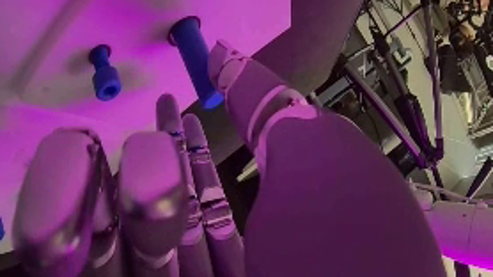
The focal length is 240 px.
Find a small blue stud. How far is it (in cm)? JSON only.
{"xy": [105, 71], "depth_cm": 9.7}
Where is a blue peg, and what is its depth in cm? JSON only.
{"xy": [194, 55], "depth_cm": 12.1}
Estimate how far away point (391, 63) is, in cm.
59.8
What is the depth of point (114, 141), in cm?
18.9
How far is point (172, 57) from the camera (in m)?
0.150
